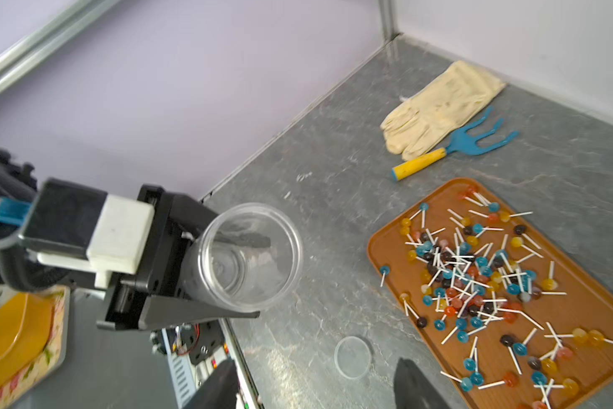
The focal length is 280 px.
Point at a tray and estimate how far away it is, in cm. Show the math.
Pixel: (605, 322)
Edges: (432, 353), (565, 255)
Span in the image = √((565 − 432)² + (353 − 255)²) = 165 px
True span ≈ 22.3 cm
Depth = focal length × true span / span in the image = 280 × 22.3 / 165 = 37.8 cm
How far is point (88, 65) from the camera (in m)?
0.50
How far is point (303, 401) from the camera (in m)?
0.43
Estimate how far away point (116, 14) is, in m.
0.48
